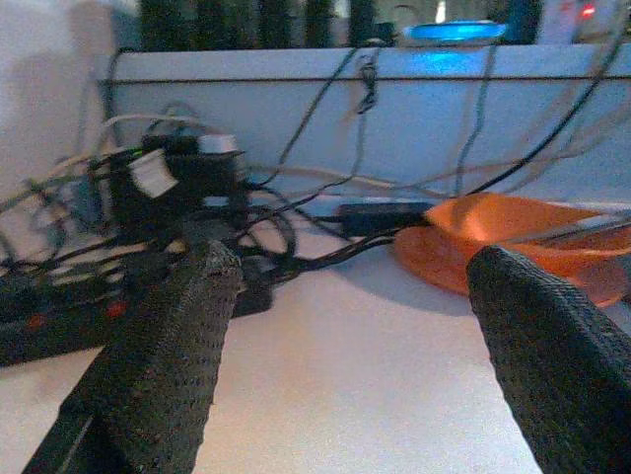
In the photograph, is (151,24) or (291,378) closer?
(291,378)

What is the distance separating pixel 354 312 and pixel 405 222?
213mm

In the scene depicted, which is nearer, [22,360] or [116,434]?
[116,434]

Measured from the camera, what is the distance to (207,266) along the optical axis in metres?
0.085

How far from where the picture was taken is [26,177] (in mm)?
439

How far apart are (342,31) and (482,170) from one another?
0.900 ft

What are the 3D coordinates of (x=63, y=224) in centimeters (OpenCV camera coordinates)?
(-31.9, -1.8, 49.5)

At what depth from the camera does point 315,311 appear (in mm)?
354

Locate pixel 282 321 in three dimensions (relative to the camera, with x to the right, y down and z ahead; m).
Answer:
(-0.031, 0.071, 0.342)

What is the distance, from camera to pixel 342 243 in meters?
0.505

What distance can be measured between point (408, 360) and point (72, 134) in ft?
1.589

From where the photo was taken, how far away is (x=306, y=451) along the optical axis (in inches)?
8.60

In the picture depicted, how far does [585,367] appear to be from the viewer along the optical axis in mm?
60

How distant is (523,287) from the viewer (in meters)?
0.078

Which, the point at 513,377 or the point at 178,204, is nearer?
the point at 513,377

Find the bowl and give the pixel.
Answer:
(514, 238)

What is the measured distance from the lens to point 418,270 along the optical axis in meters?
0.405

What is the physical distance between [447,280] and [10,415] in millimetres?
346
